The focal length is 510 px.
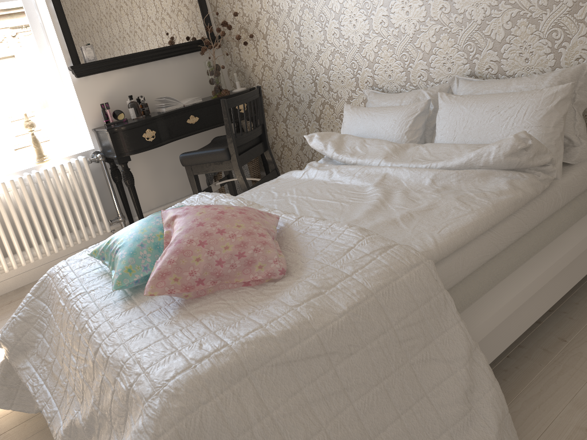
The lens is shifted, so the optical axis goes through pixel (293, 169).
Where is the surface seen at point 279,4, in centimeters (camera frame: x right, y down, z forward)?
(-9, -102, 314)

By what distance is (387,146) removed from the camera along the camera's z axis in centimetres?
209

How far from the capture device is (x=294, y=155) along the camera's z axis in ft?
11.7

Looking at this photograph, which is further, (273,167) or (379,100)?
(273,167)

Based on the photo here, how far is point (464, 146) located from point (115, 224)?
8.28 feet

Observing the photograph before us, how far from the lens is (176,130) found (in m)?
3.32

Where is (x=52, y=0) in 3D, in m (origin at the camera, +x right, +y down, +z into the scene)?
(-1.51, -1.05, 3.16)

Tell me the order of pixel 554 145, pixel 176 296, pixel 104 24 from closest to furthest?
pixel 176 296
pixel 554 145
pixel 104 24

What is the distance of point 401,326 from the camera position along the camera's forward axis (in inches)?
43.8

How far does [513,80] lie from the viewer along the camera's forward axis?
196 cm

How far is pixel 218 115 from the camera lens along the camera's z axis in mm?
3473

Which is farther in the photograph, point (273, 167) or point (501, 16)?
point (273, 167)

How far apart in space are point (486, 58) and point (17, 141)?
2916 mm

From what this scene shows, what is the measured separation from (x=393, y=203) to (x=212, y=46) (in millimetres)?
2266

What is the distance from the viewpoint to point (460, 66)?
2266mm

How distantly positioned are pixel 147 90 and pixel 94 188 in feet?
2.59

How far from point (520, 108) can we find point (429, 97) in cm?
57

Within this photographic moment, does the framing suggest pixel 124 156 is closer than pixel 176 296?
No

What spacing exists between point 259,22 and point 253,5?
0.12 metres

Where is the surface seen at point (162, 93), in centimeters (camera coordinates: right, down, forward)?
(-94, -55, 364)

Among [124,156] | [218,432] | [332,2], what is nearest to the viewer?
[218,432]

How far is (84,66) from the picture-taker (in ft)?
10.7

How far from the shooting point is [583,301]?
5.68ft
